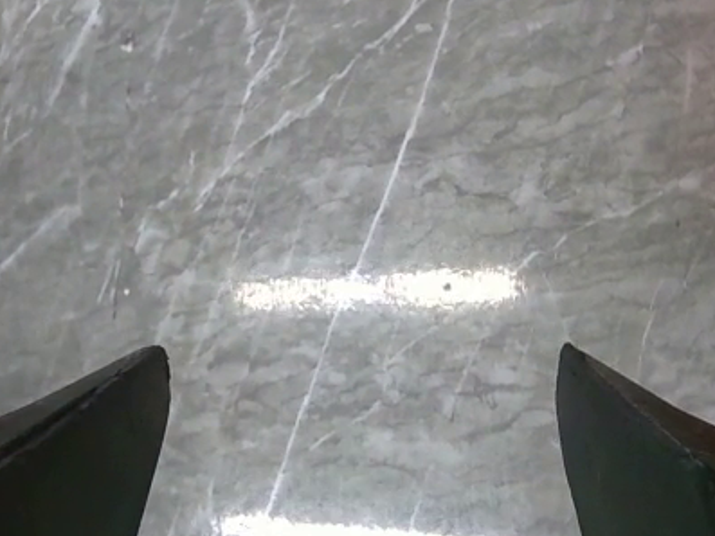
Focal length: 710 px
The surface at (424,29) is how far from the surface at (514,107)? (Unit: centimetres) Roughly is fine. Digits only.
7
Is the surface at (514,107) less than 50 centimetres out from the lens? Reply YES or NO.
YES
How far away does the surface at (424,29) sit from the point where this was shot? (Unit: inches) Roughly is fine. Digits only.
14
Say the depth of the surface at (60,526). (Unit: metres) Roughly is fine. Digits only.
0.10
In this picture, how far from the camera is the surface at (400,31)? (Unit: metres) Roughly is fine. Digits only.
0.37
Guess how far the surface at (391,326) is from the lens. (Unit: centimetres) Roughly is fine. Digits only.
35
